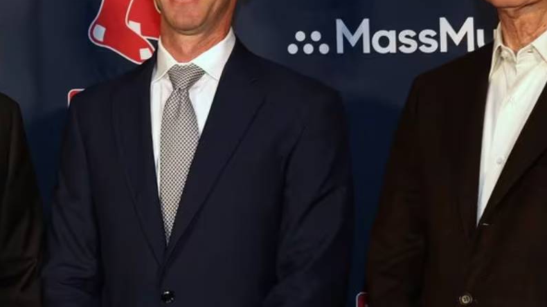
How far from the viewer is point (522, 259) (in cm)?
247

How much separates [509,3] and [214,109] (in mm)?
728

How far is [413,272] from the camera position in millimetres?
2730

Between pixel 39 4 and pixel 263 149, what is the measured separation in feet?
4.71

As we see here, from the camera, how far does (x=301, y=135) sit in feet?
8.81

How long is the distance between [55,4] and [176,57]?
110 cm

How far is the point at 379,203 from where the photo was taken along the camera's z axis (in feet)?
9.16

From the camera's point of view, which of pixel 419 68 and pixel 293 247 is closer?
pixel 293 247

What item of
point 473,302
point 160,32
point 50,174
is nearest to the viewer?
point 473,302

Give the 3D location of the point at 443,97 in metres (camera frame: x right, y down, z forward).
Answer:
(0.41, -0.14, 2.78)

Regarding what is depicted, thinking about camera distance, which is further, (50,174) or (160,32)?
(50,174)

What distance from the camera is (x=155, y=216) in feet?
8.62

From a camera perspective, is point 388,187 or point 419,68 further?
point 419,68

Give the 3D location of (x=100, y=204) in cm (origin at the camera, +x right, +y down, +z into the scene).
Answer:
(-42, 13, 271)

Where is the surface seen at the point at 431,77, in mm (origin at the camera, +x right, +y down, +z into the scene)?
(395, -192, 2857)

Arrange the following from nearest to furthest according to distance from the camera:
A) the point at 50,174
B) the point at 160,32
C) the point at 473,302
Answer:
the point at 473,302 → the point at 160,32 → the point at 50,174

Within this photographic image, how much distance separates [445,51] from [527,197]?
4.60 feet

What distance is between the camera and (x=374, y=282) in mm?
2749

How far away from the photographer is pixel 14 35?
376 centimetres

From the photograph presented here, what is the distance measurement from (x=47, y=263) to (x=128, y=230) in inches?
10.0

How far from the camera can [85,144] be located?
278 centimetres

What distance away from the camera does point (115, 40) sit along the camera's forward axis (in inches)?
149

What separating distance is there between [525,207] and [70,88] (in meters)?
1.81
